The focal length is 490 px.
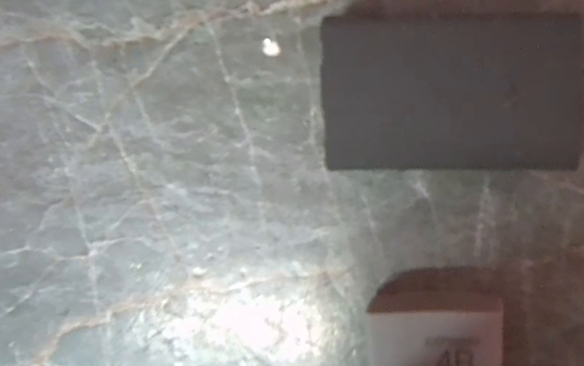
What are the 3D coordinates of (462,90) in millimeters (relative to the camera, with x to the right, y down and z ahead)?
(28, -14, 78)

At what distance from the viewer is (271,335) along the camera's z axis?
0.107 metres

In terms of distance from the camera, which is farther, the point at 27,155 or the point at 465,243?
the point at 27,155

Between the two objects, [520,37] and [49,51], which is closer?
[520,37]

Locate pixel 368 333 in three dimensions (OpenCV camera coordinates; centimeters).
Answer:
(1.4, 2.6, 9.2)

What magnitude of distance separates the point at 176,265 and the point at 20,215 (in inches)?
1.29

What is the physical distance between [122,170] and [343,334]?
53 millimetres

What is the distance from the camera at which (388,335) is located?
9.0cm

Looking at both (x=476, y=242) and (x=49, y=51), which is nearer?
(x=476, y=242)

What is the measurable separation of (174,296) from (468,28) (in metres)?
0.076

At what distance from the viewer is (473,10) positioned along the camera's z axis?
8.4 centimetres

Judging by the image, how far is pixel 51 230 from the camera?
11.9 centimetres

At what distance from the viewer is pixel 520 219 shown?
87 millimetres

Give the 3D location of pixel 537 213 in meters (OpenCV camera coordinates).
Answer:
(0.046, 0.006, 0.085)

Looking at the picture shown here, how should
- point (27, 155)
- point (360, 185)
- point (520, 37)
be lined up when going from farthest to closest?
1. point (27, 155)
2. point (360, 185)
3. point (520, 37)

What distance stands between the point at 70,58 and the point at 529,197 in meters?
0.092

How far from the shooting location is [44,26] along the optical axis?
11.2cm

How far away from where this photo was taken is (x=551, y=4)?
0.079 metres

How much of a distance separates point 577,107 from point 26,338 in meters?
0.118

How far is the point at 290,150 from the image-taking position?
3.93 inches

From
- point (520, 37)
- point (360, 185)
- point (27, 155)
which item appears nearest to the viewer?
point (520, 37)

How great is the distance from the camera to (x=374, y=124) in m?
0.084
